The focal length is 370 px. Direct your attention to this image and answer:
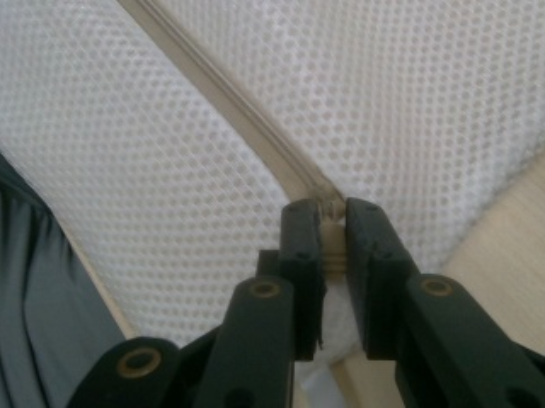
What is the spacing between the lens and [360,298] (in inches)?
3.07

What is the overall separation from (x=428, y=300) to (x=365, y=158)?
4.8 cm

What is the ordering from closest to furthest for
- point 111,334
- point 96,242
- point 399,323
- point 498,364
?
point 498,364
point 399,323
point 96,242
point 111,334

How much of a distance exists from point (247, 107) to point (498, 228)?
78mm

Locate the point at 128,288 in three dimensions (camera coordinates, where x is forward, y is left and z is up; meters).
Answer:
(0.102, 0.038, -0.023)

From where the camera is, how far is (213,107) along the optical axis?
0.105 meters

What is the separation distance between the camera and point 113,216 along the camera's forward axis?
4.23 inches

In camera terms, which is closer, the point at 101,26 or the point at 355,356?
the point at 355,356

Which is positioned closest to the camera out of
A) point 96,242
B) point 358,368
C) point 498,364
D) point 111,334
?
point 498,364

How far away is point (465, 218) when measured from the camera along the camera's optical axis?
99mm

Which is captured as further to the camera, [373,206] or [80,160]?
[80,160]

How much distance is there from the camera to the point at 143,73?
129 millimetres

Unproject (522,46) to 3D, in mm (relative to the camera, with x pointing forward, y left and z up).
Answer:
(106, -75, 47)

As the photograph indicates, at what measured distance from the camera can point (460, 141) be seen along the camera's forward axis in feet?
0.344

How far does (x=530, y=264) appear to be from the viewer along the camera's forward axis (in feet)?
0.383

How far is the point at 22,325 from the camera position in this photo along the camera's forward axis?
22.1 cm

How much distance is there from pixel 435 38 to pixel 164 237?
0.349ft

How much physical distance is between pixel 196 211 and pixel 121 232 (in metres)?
0.022

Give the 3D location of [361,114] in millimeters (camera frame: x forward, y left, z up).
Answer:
(105, -26, 26)

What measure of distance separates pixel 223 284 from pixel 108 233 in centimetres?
4.2

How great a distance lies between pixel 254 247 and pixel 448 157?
2.43 inches

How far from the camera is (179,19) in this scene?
0.482 ft

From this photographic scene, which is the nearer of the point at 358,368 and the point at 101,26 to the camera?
the point at 358,368
